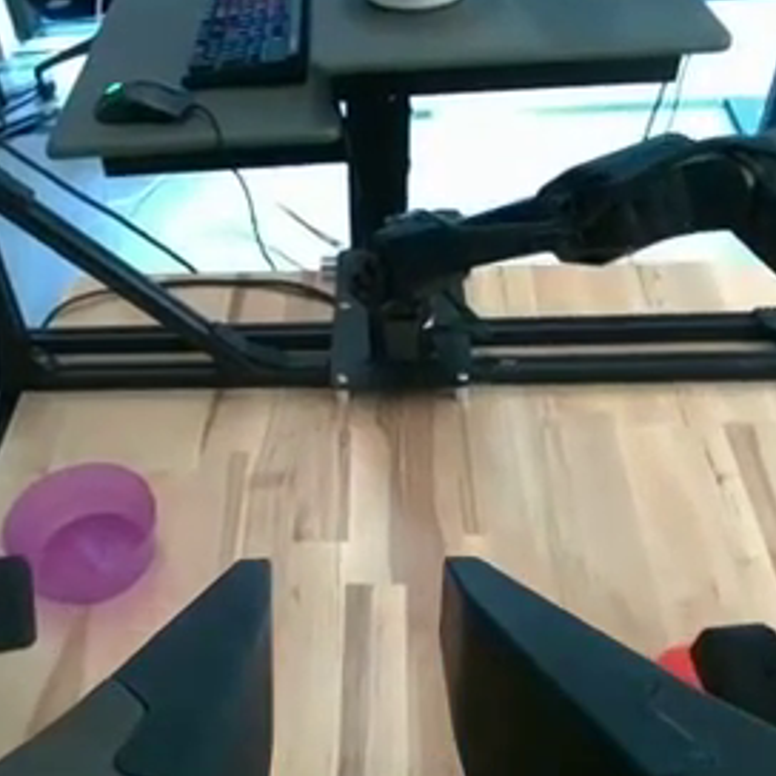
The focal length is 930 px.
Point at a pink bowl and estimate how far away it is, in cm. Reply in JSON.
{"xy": [81, 512], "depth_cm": 76.7}
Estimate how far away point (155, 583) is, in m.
0.720
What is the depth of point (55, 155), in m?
1.159
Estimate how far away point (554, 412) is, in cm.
82.0
